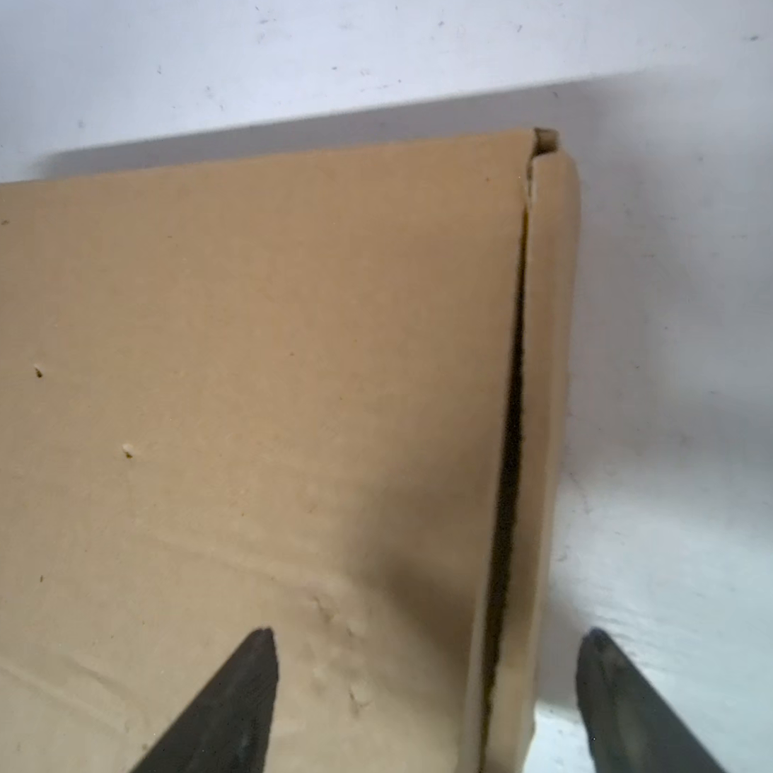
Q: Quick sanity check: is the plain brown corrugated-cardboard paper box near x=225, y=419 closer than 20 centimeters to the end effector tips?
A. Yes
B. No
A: A. Yes
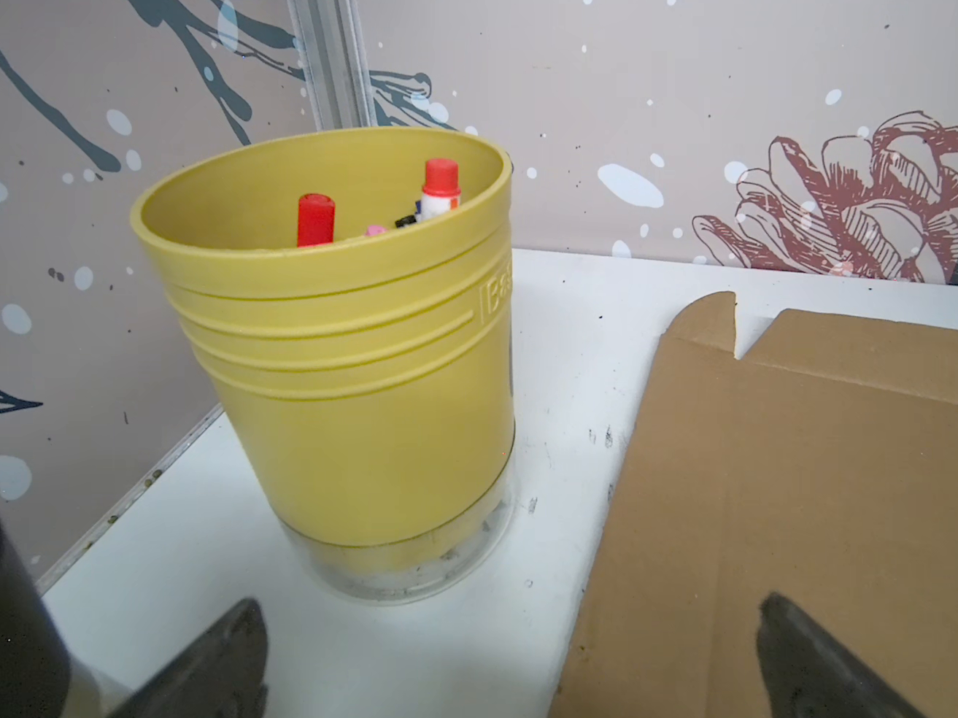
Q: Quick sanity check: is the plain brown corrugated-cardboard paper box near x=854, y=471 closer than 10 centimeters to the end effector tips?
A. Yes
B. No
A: B. No
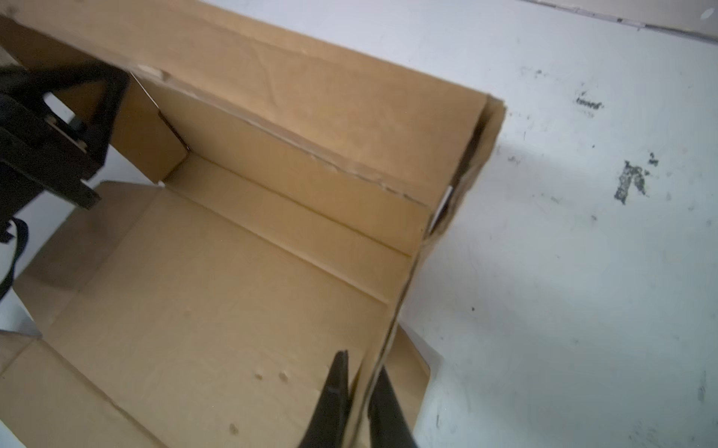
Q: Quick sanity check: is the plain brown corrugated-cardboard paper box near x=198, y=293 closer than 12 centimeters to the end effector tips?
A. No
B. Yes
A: A. No
